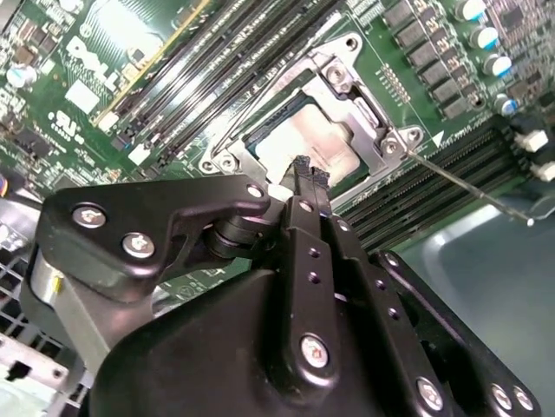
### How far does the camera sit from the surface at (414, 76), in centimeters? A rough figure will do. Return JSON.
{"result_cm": 16}

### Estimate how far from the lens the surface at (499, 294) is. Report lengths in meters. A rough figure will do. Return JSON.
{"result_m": 0.16}

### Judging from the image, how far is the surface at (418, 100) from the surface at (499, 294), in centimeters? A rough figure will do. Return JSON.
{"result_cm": 10}

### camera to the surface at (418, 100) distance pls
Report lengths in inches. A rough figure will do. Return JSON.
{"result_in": 6}

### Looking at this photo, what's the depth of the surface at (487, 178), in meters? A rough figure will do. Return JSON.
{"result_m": 0.18}

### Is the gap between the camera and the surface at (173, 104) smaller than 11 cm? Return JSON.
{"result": false}

